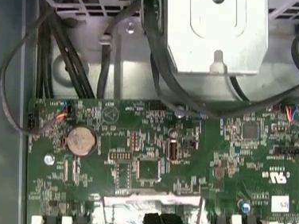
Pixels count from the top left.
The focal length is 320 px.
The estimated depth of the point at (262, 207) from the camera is 9 inches.
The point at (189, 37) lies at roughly 6 inches from the camera.
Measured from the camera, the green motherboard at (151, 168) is 9 inches away.
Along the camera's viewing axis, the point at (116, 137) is 9 inches out.
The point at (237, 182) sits 9 inches from the camera.
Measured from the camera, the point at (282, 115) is 9 inches away.
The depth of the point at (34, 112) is 9 inches.
